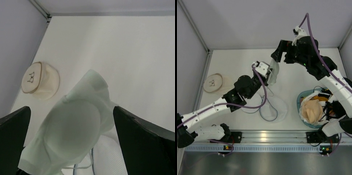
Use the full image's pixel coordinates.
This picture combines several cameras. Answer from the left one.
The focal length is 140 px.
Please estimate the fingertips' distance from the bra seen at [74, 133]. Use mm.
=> ~44mm
